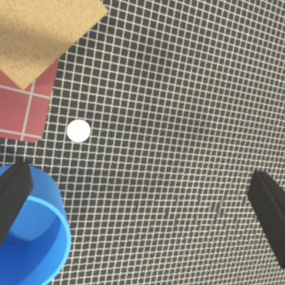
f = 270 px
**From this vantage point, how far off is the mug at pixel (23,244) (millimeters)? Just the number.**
294

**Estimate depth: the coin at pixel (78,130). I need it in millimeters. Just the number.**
294

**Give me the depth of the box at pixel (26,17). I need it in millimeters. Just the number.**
191

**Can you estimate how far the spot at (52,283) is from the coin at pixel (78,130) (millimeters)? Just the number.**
181

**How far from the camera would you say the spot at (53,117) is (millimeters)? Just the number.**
284

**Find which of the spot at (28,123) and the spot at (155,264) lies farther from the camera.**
spot at (155,264)

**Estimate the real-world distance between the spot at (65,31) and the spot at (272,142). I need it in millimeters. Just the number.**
333

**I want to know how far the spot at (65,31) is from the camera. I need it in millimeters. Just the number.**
202

